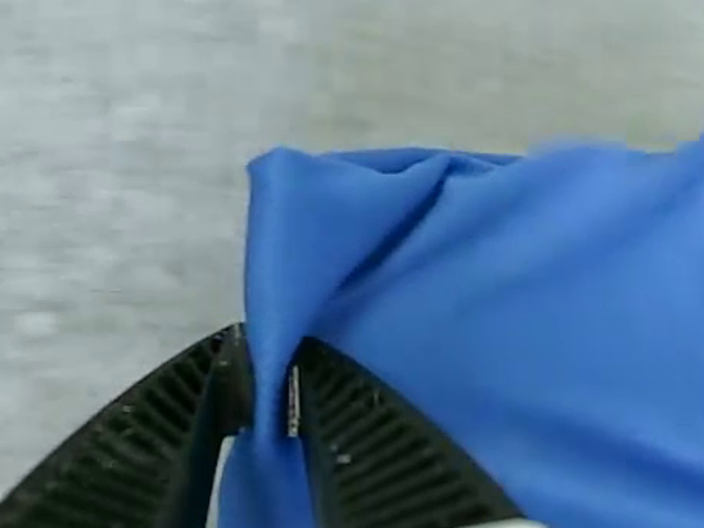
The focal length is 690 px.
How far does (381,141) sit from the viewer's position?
0.998 feet

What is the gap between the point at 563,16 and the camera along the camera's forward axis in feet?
1.120

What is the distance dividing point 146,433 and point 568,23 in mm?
311

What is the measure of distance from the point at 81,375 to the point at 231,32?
0.151 metres

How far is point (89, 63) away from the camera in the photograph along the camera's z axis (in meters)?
0.266

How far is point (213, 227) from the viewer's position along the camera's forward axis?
27.7cm

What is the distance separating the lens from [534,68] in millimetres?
333

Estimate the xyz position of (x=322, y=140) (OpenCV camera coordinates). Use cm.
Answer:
(-1.3, -5.3, 29.5)

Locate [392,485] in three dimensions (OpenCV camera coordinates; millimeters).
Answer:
(5, 28, 91)

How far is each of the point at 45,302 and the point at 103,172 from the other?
5.4 centimetres

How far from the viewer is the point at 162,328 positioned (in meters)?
0.268

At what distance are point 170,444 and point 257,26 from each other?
0.231 m

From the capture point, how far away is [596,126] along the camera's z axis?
1.122 ft

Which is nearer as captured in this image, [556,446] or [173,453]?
[173,453]

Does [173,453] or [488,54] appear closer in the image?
[173,453]

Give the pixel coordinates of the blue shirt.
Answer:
[553, 332]

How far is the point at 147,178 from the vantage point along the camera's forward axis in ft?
0.888
